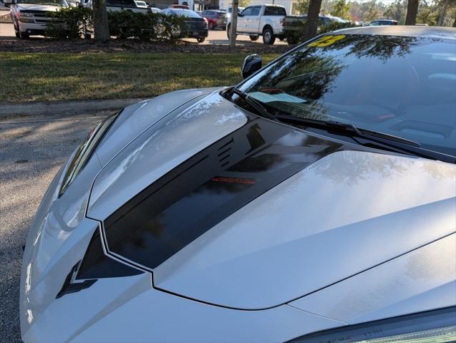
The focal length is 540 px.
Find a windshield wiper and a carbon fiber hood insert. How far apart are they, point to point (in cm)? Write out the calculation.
Windshield wiper: at (347, 129), depth ≈ 192.7 cm
Carbon fiber hood insert: at (210, 190), depth ≈ 170.0 cm
Gap across the image ≈ 52.1 cm
Depth gap = 192.7 − 170.0 = 22.7 cm
Total distance = √(gap across the image² + depth gap²) = √(52.1² + 22.7²) = 56.8 cm
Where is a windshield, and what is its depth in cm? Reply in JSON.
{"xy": [369, 86], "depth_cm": 227.1}
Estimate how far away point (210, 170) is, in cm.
179.4
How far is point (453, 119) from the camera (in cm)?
197.8
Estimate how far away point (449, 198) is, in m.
1.551
